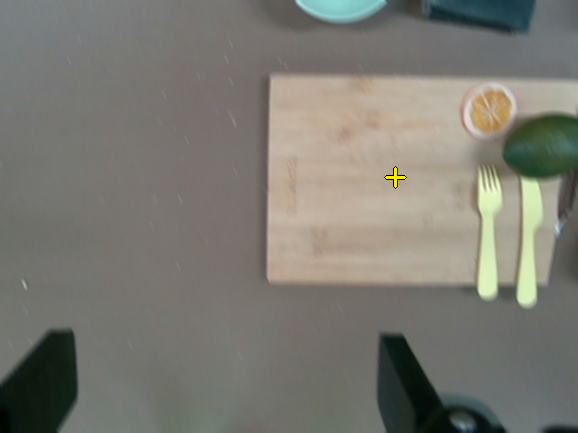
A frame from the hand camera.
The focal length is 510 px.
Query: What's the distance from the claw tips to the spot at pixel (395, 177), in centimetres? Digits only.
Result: 42.7
